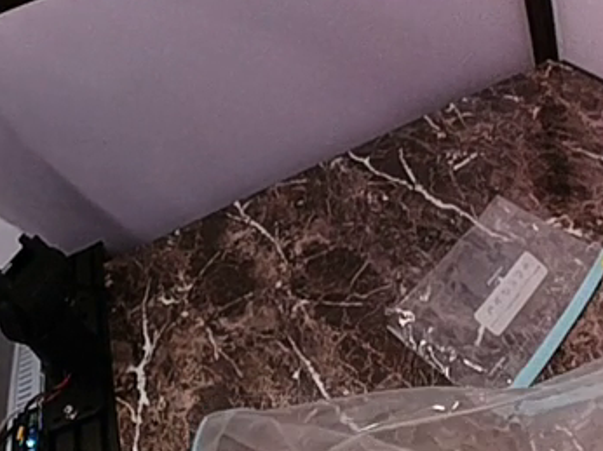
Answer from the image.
distance camera to the point at (436,279)	0.543 meters
the point at (37,227) camera depth	0.725 meters
the point at (506,298)-the point at (335,154) closer to camera	the point at (506,298)
range to the point at (265,267)	0.644 meters
range to the point at (136,383)	0.555 meters
distance the point at (436,279) to the point at (265,267)	0.193 meters
the point at (241,89) distance from lens	0.738 meters
